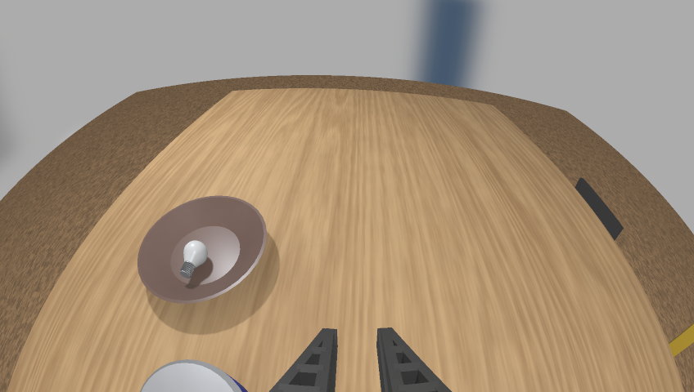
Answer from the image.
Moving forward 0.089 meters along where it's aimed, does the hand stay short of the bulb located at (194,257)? yes
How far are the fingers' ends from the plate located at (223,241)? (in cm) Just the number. 21.4
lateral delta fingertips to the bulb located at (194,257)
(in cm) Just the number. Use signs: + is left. 14.6
